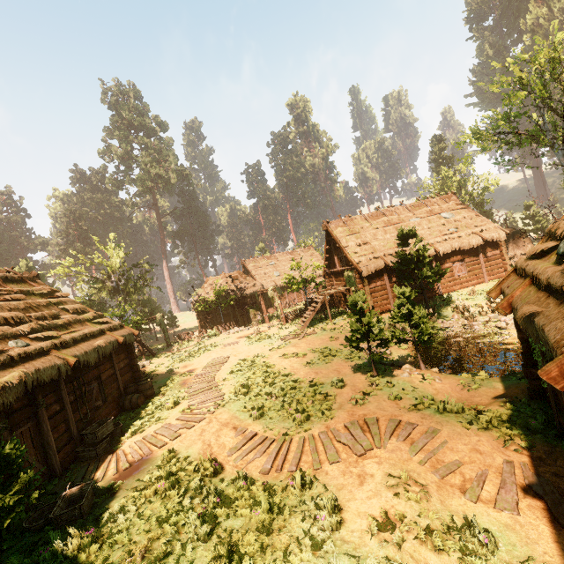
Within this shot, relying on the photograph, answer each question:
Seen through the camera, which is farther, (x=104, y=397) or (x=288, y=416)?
(x=104, y=397)

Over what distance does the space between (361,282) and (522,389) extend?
12.1m

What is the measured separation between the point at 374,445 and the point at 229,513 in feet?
13.0

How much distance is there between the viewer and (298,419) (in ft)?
31.4

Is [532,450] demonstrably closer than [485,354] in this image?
Yes

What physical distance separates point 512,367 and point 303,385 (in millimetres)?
8662

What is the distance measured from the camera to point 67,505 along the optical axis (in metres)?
7.16

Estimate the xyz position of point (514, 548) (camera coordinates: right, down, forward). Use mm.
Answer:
(3873, 4446, 4703)

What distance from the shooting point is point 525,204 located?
4119 centimetres

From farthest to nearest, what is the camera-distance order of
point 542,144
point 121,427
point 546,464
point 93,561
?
point 542,144, point 121,427, point 546,464, point 93,561

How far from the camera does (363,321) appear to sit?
11.5m

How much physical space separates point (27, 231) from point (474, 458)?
3148 inches

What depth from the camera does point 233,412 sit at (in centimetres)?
1077

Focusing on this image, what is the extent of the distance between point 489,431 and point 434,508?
3.09 meters

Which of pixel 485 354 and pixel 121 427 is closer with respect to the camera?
pixel 121 427

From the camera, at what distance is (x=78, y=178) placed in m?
64.6

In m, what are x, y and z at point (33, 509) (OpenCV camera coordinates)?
(-6.58, 6.04, 7.48)

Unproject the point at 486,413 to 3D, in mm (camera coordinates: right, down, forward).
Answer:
(5818, 3741, 8008)

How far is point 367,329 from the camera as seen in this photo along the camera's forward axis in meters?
11.3

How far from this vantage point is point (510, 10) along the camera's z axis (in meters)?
67.5

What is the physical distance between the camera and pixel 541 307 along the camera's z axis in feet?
17.4

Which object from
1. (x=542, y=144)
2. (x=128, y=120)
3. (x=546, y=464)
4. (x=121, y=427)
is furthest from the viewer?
(x=128, y=120)

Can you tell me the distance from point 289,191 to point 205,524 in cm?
7914
